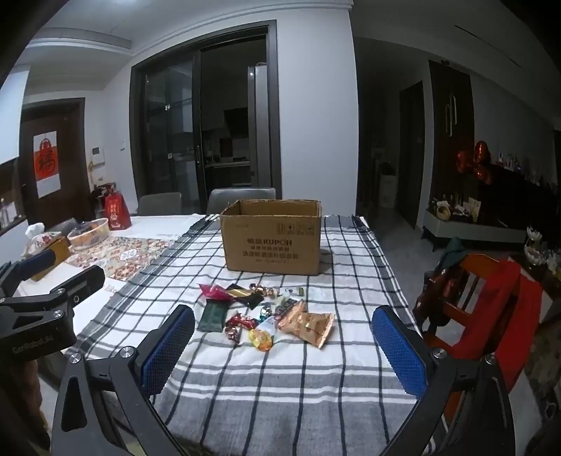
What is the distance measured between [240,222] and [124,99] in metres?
2.34

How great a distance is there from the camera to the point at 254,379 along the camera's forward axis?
0.27m

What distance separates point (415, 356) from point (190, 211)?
2212 mm

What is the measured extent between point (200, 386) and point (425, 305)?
2.014 ft

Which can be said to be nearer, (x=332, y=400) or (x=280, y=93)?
(x=332, y=400)

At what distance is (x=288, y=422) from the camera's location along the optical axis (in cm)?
20.5

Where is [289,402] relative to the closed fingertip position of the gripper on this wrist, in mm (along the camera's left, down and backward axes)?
(-7, 182, -106)

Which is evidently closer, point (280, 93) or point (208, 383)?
point (208, 383)

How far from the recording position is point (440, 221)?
1.87 metres

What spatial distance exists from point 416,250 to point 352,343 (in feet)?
7.22

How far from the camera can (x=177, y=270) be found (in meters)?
0.55

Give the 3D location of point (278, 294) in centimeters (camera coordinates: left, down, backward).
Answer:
(1.1, 11.3, -45.3)

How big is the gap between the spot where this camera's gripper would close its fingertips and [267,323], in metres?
0.26

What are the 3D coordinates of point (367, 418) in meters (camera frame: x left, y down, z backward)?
(-0.111, 0.233, -0.197)

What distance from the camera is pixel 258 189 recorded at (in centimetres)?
102.2

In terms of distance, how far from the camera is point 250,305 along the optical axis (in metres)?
0.42

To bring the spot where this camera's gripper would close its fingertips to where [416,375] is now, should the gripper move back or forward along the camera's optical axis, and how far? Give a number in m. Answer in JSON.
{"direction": "back", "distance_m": 0.070}

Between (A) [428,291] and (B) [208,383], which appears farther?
(A) [428,291]

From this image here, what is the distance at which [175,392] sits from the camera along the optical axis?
0.764 feet

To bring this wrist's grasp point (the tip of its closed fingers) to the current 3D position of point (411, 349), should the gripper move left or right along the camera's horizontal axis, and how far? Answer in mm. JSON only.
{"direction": "right", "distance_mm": 51}

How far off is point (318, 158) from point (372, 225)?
166.6 centimetres

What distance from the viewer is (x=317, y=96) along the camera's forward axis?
1.32 m

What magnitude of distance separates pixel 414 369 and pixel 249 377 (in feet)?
0.91

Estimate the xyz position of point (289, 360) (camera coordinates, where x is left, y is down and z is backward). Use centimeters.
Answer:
(-0.9, 18.5, -30.3)

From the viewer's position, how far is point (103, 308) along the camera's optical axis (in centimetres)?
37.4

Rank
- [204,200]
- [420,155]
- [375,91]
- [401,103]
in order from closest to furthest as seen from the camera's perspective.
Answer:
[204,200] < [420,155] < [401,103] < [375,91]

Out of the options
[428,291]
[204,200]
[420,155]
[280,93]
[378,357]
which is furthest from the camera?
[420,155]
